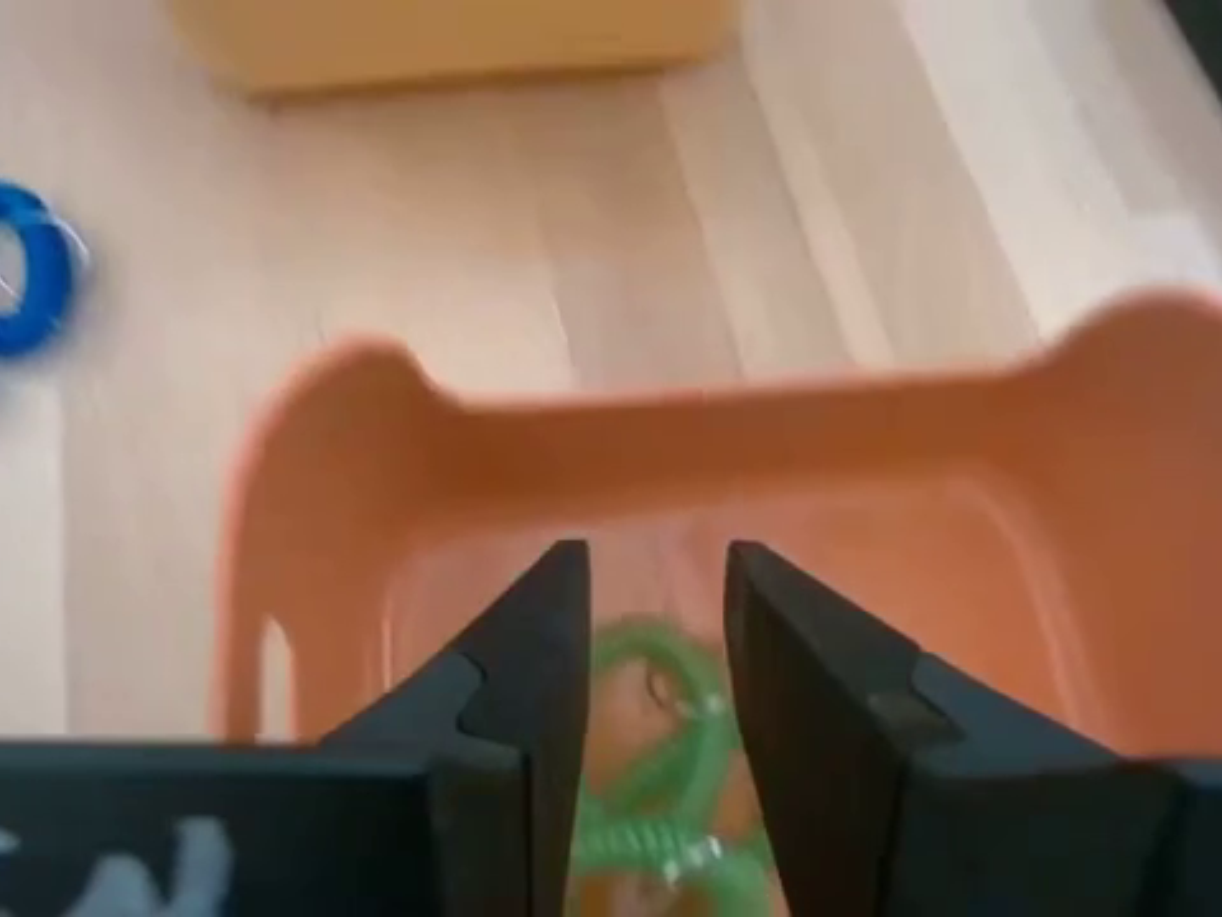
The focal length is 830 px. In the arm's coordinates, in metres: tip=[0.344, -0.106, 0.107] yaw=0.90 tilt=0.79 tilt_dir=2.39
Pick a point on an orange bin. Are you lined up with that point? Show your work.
Orange bin: at (785, 510)
Where the gripper would land if lowered straight down: (586, 716)
Gap right in the picture ≈ 0.055 m
Gap up in the picture ≈ 0.054 m
Picture right, in the arm's axes = (cos(yaw), sin(yaw)) = (cos(0.90), sin(0.90)) = (0.622, 0.783)
Picture up, in the arm's axes = (-sin(yaw), cos(yaw)) = (-0.783, 0.622)
Move = gap right × picture right + gap up × picture up = 0.055 × (0.622, 0.783) + 0.054 × (-0.783, 0.622) = (-0.008, 0.077) m
Target = tip + move = (0.344, -0.106) + (-0.008, 0.077) = (0.336, -0.029) m
Distance to move = √((-0.008)² + 0.077²) = 0.077 m
Lined up (within 0.02 m)? 0.077 ≥ 0.02, so no
